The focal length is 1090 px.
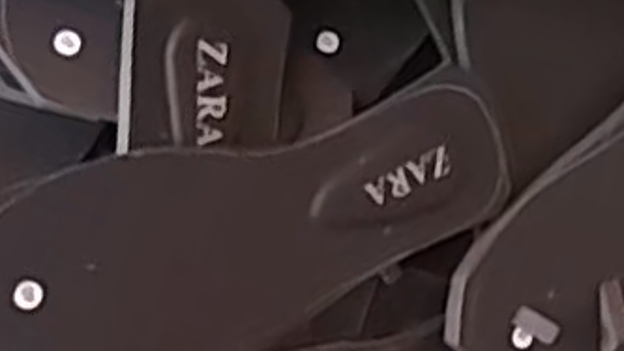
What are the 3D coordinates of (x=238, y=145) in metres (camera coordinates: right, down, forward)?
(-0.032, -0.013, 0.484)

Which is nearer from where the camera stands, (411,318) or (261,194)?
(261,194)

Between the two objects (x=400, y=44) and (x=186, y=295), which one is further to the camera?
(x=400, y=44)

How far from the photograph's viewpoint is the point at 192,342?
1.538ft

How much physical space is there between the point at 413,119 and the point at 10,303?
197 millimetres

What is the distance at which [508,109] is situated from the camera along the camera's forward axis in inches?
21.07

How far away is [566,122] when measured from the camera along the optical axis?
54.8 centimetres

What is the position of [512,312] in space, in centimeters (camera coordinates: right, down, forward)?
(9.7, 6.6, 52.5)

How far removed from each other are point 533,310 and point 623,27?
0.158 m

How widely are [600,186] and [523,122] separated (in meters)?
0.053

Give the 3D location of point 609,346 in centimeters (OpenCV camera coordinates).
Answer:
(14.8, 8.5, 53.5)

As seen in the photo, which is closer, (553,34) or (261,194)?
(261,194)

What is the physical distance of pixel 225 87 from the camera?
0.478 meters

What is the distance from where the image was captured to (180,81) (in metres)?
0.468

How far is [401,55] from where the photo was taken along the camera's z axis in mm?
545

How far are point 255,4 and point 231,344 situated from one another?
0.487 ft

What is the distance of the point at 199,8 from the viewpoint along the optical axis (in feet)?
1.542

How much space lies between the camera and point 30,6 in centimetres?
46.8

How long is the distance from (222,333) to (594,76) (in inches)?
9.28

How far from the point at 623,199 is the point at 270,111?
191 mm

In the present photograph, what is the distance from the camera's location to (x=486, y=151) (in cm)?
52.6
